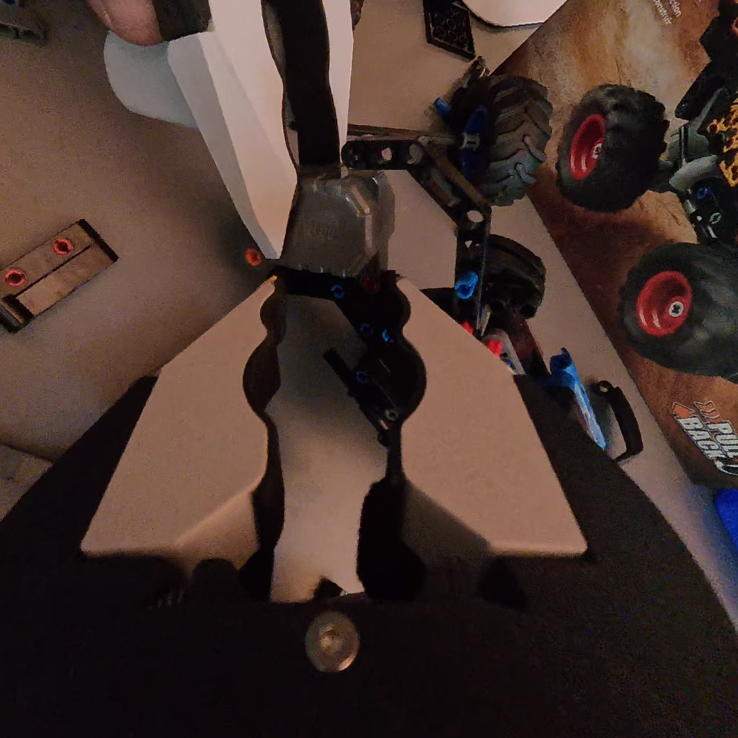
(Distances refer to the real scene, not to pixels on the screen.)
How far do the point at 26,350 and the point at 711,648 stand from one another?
166mm

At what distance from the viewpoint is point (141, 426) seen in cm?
7.9

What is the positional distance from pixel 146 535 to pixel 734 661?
7.3cm

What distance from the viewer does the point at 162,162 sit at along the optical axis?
15.8 centimetres

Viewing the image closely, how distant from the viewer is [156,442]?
77mm

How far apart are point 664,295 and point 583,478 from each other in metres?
0.20

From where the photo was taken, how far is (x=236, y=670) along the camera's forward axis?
0.162ft

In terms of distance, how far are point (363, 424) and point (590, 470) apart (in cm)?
11.5

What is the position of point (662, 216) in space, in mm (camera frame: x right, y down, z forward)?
(134, -72, 215)

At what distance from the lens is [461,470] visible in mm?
77

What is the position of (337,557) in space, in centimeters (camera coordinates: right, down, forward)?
(-1.3, 6.8, 17.4)

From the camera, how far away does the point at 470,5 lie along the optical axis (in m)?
0.25

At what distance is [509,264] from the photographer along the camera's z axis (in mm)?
145

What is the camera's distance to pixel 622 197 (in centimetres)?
22.3

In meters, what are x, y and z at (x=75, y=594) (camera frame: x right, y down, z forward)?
(-0.037, 0.028, 0.057)

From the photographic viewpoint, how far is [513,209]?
249 mm
